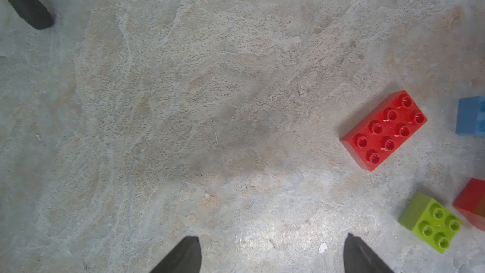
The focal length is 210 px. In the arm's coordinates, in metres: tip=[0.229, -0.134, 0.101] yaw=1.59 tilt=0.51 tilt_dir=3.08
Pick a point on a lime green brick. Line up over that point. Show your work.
Lime green brick: pixel (427, 219)
Where the gripper would land: (269, 190)
Error right in the image ≈ 0.130 m
Error up in the image ≈ -0.019 m
Image right, in the arm's axes = (cos(yaw), sin(yaw)) = (cos(1.59), sin(1.59)) = (-0.019, 1.000)
Image up, in the arm's axes = (-sin(yaw), cos(yaw)) = (-1.000, -0.019)
Move = error right × image right + error up × image up = 0.130 × (-0.019, 1.000) + (-0.019) × (-1.000, -0.019) = (0.017, 0.130) m
Goal = tip + move = (0.229, -0.134) + (0.017, 0.130) = (0.246, -0.004) m
Length of the move = √(0.017² + 0.130²) = 0.131 m
Lined up before the move (within 0.02 m)? 0.131 ≥ 0.02, so no
